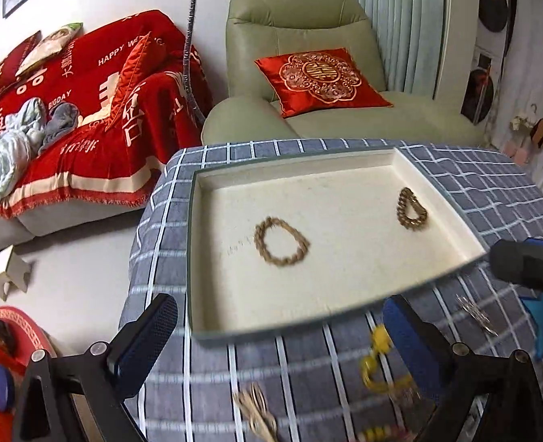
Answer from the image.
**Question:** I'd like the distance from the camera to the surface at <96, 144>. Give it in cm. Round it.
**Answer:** 71 centimetres

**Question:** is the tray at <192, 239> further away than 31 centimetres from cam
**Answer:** No

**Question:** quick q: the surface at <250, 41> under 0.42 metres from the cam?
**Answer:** No

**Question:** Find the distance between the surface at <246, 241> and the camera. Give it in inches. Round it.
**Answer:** 10 inches

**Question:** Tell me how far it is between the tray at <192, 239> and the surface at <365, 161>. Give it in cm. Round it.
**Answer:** 26 centimetres

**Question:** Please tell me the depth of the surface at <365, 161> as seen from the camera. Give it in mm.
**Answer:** 334 millimetres

